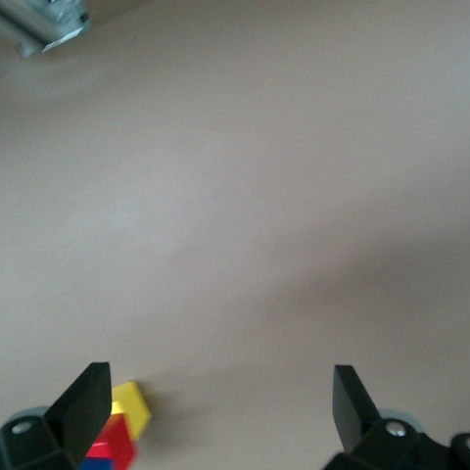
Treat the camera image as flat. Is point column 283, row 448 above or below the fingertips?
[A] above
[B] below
[B]
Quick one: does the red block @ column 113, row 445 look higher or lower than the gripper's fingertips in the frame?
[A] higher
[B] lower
[B]
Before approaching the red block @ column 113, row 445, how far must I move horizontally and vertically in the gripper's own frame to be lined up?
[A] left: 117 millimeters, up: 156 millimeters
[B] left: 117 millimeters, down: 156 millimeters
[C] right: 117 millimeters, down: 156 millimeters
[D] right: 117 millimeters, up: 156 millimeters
[B]
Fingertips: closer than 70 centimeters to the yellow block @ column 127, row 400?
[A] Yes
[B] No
[A]
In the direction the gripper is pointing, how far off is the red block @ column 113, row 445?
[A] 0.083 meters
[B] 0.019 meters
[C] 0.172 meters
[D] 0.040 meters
[C]
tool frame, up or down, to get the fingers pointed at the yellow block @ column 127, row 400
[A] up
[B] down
[B]
